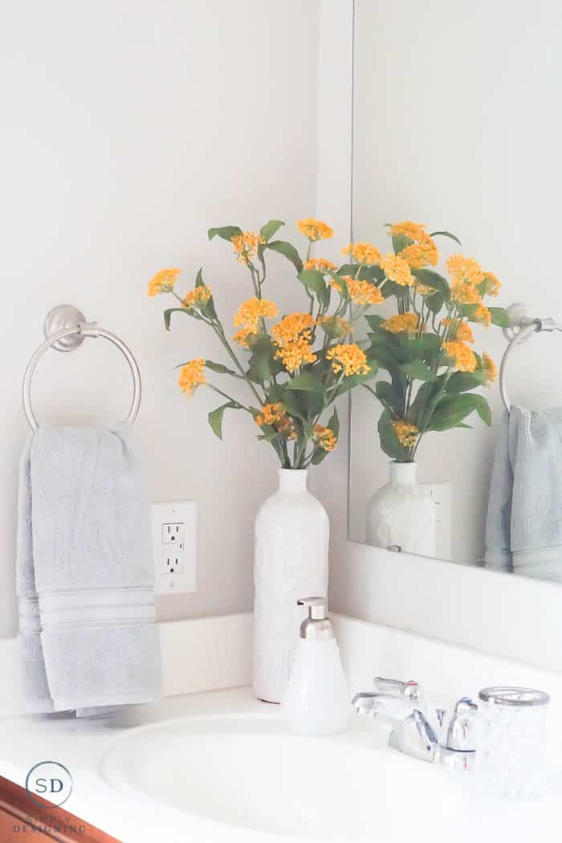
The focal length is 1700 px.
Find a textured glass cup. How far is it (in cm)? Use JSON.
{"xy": [512, 741], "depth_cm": 179.0}
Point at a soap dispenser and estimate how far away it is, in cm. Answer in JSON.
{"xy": [317, 676], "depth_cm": 197.9}
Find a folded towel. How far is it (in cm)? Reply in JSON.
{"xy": [84, 573], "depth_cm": 199.1}
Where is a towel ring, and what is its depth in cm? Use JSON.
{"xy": [67, 340], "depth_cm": 205.4}
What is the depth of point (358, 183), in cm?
222.4
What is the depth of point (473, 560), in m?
2.011
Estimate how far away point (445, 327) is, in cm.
206.2
